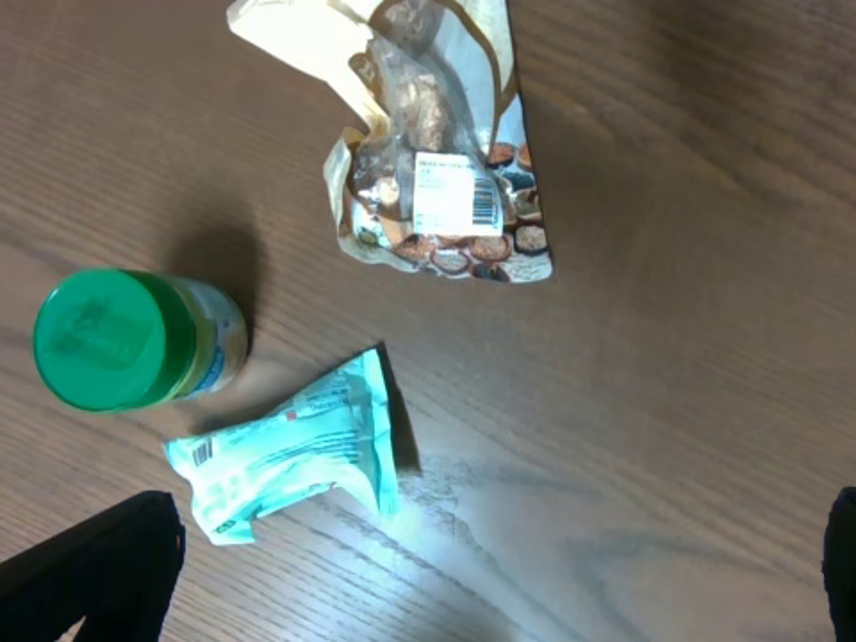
> If the picture were gradually cropped from its left side, which of the green packet at (314, 446) or the green-lidded jar would survive longer?
Options: the green packet | the green-lidded jar
the green packet
> Turning the camera which way, left or right, would succeed in moving the green-lidded jar toward the centre of the frame?
Options: right | left
left
